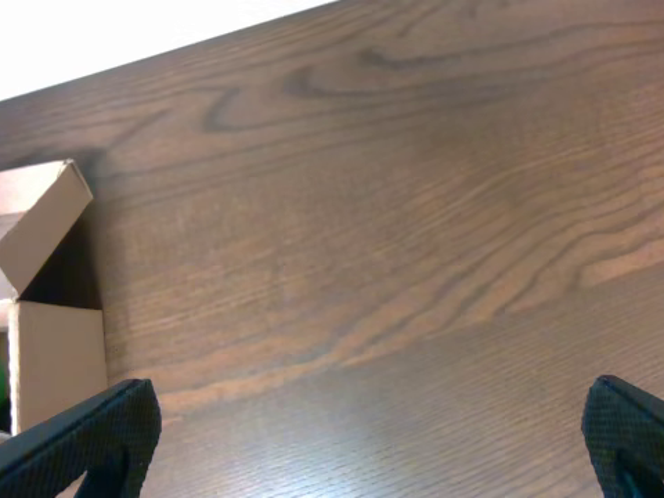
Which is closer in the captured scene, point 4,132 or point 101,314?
point 101,314

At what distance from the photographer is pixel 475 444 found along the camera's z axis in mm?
363

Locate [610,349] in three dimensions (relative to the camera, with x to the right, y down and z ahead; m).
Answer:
(0.240, 0.086, 0.366)

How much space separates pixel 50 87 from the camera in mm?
478

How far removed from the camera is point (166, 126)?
45.4cm

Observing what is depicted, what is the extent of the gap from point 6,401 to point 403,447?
345 millimetres

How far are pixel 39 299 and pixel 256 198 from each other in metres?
0.22

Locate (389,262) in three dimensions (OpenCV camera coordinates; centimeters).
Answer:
(5.3, 1.2, 40.2)

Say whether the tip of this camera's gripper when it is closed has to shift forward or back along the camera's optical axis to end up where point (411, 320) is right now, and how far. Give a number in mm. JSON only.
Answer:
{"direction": "forward", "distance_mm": 295}

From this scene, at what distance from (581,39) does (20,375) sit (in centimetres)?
55.6

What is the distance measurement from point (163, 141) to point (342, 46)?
0.660 ft

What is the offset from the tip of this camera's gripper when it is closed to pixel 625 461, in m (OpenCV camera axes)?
(0.046, 0.004, -0.018)

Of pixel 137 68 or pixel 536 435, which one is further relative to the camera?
pixel 137 68

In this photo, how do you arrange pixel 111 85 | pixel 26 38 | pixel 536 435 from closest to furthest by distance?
pixel 536 435 → pixel 26 38 → pixel 111 85

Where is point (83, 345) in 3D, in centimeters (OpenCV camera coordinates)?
(-20.4, 8.0, 38.7)

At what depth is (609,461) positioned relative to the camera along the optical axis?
0.08 m

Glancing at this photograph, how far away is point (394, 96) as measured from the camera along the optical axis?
43.5 centimetres

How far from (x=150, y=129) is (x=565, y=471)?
48.7cm

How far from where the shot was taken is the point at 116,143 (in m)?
0.46

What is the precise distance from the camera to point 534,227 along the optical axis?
39.4 centimetres

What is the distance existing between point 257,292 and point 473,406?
0.21m

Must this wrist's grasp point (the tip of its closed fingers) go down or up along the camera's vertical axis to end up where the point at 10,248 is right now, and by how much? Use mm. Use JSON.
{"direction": "up", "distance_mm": 35}

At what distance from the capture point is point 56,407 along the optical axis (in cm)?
34.3

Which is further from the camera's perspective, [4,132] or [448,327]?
[4,132]

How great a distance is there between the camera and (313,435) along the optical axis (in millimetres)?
379

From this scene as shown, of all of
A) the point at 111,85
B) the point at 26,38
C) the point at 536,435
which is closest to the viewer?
the point at 536,435

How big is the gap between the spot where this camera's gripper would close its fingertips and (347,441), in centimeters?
30.8
